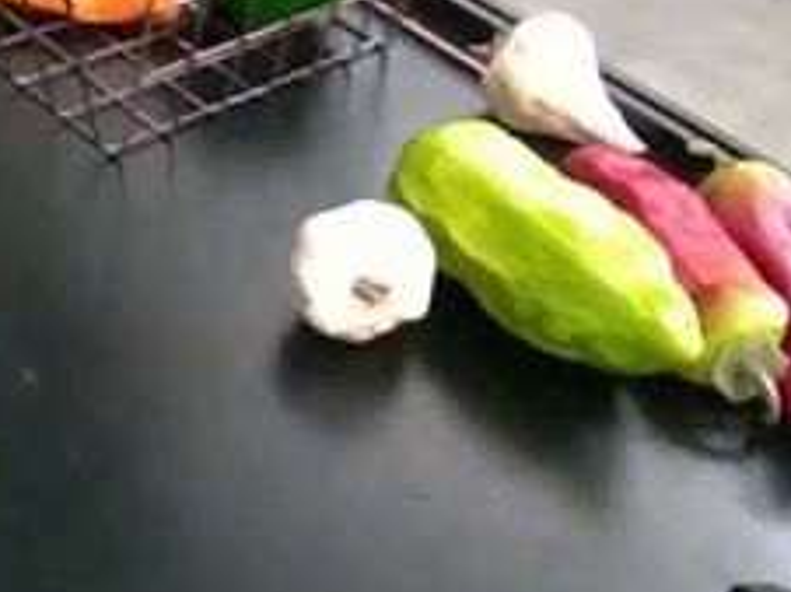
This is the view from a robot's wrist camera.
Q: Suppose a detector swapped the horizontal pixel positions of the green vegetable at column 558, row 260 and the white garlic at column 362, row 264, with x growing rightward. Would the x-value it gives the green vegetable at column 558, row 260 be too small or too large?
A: Too small
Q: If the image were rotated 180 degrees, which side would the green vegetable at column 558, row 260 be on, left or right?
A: Left
